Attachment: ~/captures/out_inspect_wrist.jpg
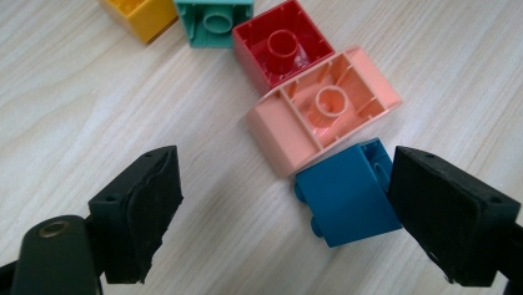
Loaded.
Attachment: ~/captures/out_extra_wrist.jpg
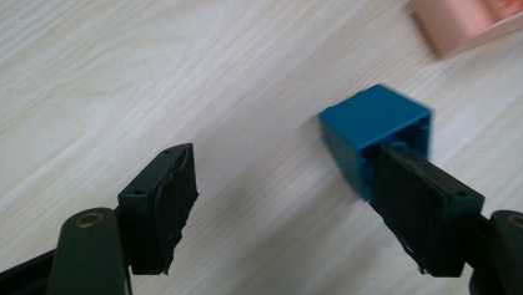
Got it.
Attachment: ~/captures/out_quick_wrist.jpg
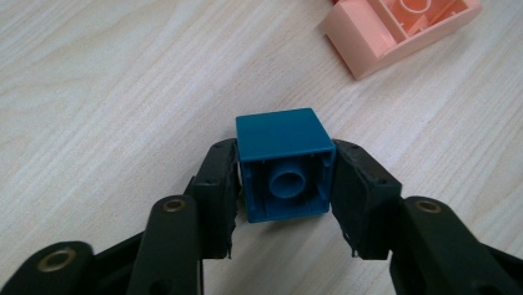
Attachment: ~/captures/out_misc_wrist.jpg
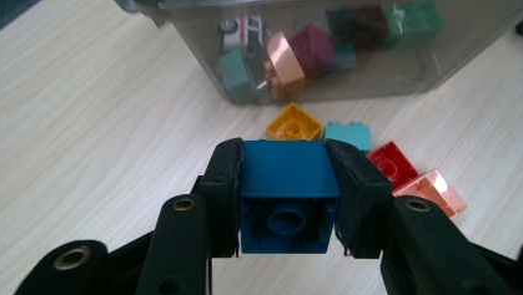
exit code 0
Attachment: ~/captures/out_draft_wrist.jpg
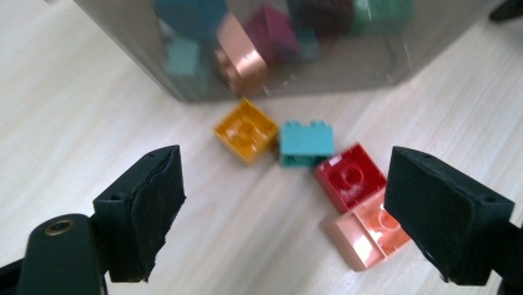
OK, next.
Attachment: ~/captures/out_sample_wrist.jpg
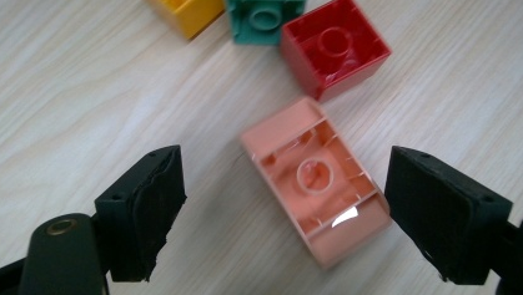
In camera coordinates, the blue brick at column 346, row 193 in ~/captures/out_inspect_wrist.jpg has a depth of 9.9 centimetres.
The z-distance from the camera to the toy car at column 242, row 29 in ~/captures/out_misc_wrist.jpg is 14.4 centimetres.
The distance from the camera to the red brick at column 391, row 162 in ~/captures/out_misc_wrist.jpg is 19.4 centimetres.
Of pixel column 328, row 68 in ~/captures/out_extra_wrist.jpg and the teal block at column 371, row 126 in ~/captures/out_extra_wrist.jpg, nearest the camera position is the teal block at column 371, row 126 in ~/captures/out_extra_wrist.jpg.
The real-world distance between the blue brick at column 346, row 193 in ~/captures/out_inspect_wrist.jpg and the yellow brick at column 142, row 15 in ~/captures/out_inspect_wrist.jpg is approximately 11.3 centimetres.
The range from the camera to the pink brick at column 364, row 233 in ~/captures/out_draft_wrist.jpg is 15.6 centimetres.
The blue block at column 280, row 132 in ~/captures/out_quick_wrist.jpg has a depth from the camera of 8.9 centimetres.
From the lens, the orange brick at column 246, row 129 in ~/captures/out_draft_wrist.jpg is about 18.4 centimetres away.
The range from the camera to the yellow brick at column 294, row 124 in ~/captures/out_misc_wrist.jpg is 21.4 centimetres.
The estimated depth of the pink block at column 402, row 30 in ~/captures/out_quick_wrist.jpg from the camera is 10.6 centimetres.
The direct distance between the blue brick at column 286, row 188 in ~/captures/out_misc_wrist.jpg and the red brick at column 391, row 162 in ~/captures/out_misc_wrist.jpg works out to 13.6 centimetres.
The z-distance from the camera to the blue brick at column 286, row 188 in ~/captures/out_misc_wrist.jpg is 8.8 centimetres.
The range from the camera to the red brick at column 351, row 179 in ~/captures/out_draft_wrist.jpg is 17.1 centimetres.
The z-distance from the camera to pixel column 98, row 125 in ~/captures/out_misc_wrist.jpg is 25.5 centimetres.
